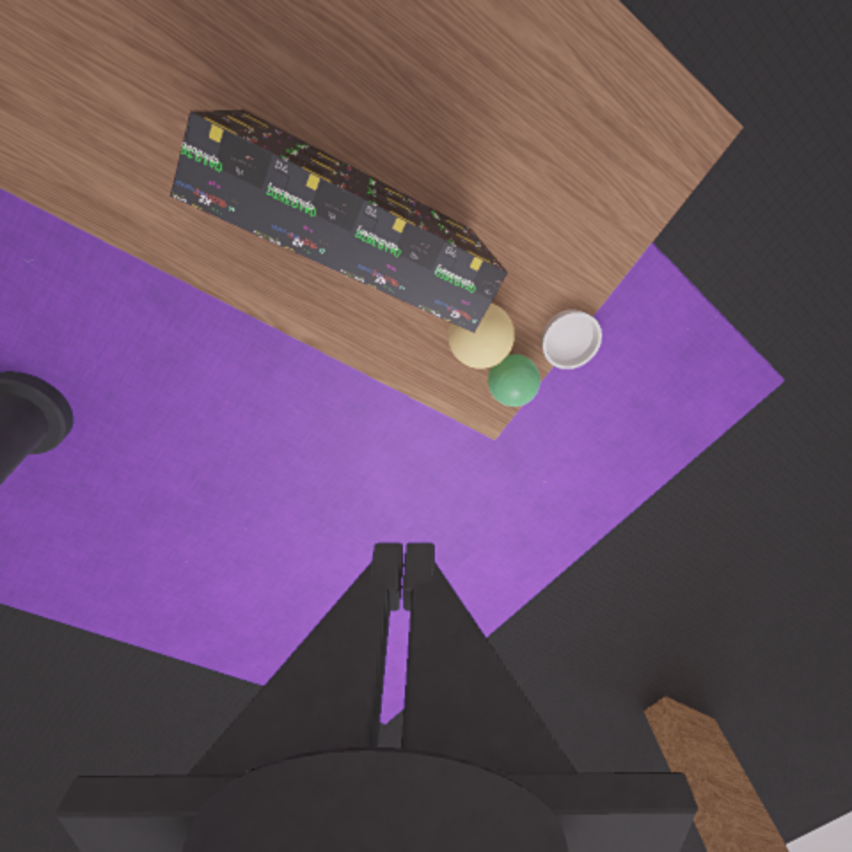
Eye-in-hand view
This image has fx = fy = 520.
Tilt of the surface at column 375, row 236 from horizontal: 0°
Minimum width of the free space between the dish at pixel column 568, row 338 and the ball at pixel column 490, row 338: 43 mm
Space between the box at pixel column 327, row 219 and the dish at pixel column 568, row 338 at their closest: 120 mm
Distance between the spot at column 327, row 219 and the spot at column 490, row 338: 205 mm
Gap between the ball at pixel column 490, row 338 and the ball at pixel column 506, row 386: 7 mm
